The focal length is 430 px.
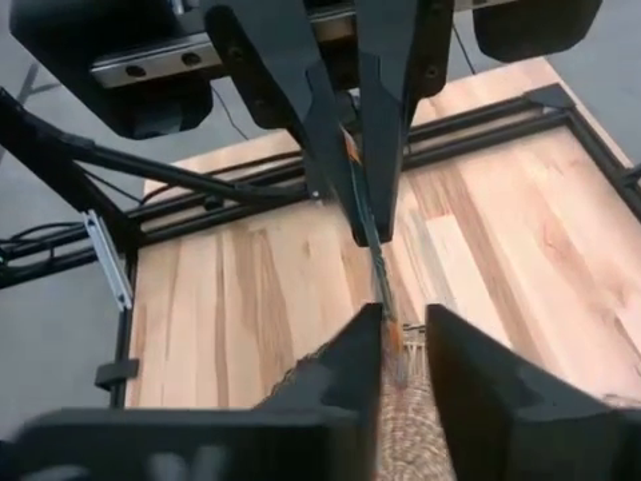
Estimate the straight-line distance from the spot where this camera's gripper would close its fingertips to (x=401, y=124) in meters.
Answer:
0.06

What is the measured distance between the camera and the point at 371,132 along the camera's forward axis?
12.1cm

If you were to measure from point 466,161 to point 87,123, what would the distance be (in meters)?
2.49

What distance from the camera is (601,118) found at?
1740 millimetres

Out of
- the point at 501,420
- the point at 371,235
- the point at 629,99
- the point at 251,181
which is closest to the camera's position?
the point at 501,420

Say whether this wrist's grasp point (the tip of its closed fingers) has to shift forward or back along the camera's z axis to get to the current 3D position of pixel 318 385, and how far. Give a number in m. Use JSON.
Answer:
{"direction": "back", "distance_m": 0.043}

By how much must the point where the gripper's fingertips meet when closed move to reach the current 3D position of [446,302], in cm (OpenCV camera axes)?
(14.3, 6.1, 44.1)

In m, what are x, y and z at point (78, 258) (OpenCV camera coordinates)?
(-0.390, 0.029, 0.734)

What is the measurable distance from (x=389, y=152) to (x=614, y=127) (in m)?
2.04

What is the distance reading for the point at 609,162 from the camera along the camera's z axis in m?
0.58

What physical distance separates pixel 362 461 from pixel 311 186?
0.63m

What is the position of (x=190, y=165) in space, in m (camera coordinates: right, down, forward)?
(-0.236, -0.138, 0.816)

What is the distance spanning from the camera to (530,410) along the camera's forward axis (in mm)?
54

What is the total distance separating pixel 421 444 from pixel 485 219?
1.036ft

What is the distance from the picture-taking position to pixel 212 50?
0.523 feet

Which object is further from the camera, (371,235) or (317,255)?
(317,255)

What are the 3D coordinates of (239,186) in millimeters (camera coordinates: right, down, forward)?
(-121, -82, 673)

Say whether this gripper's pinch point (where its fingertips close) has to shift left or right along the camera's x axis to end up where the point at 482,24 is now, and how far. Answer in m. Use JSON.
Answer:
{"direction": "right", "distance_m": 0.044}

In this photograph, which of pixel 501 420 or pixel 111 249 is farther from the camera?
pixel 111 249

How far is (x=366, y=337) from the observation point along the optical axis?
0.08 m

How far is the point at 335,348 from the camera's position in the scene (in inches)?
3.13

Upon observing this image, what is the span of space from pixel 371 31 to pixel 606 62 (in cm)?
237.7

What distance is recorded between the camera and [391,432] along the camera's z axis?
47.8cm

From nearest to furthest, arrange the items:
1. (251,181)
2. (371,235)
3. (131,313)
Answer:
(371,235), (131,313), (251,181)

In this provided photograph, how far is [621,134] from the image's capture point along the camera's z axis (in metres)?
1.67

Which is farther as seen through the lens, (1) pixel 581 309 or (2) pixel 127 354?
(2) pixel 127 354

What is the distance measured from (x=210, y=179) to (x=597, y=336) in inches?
21.83
